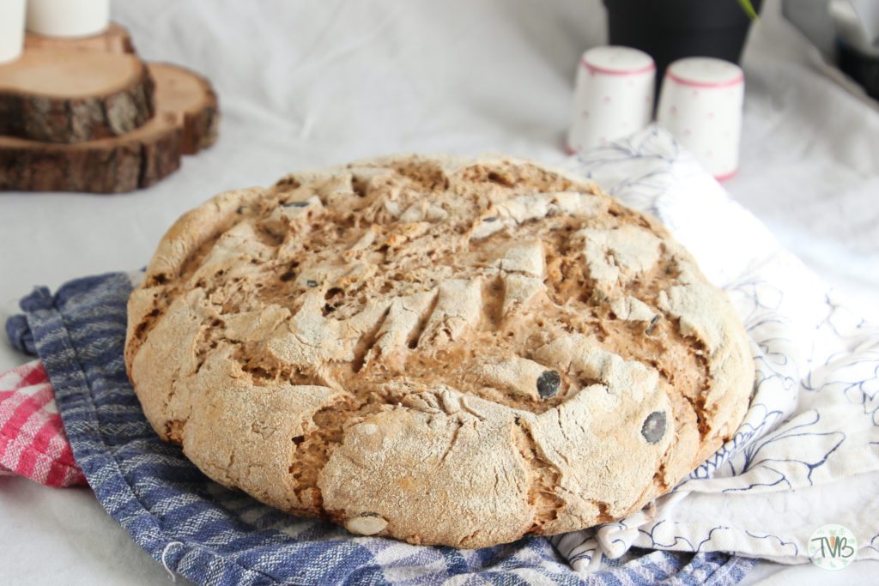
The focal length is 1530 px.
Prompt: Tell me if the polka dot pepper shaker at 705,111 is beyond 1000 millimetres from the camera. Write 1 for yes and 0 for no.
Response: 0

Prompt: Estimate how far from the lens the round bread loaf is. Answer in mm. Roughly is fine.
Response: 593

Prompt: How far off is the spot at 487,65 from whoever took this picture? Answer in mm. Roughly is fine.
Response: 966

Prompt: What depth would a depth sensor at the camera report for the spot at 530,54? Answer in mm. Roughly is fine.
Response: 975

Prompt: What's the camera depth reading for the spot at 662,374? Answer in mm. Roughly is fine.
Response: 596

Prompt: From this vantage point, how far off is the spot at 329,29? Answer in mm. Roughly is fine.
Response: 964

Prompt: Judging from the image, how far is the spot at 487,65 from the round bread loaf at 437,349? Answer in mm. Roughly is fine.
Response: 409

